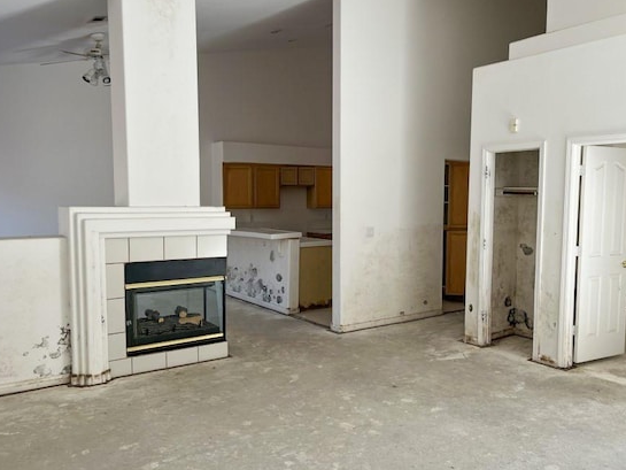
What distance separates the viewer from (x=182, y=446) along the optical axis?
3.12 m

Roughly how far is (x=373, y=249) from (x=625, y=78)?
2926 mm

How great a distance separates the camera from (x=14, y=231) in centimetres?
787

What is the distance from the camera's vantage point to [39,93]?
25.8ft

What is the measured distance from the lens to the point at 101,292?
4183 mm

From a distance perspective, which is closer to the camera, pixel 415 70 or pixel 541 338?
pixel 541 338

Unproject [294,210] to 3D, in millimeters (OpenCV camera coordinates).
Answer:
(-324, -431, 9347)

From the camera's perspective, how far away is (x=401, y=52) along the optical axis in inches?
231

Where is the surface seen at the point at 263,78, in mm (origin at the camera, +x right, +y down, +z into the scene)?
(-825, -2622, 8808)

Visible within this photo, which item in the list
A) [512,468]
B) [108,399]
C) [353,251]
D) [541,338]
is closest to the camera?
[512,468]

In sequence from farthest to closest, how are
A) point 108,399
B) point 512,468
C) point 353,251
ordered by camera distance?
1. point 353,251
2. point 108,399
3. point 512,468

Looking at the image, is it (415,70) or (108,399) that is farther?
(415,70)

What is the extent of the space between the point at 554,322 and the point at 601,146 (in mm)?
1544

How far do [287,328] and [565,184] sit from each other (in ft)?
10.6

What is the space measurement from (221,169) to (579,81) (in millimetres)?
5515

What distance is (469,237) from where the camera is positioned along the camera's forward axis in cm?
521

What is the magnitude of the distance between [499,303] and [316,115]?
5277mm

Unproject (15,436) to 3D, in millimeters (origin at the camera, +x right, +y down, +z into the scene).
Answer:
(-1819, 1231, 3289)

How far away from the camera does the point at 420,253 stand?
243 inches

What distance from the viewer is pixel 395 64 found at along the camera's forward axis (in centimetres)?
583

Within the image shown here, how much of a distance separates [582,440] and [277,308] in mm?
4182

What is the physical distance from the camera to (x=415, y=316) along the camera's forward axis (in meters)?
6.20

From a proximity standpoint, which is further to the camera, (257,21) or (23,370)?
(257,21)
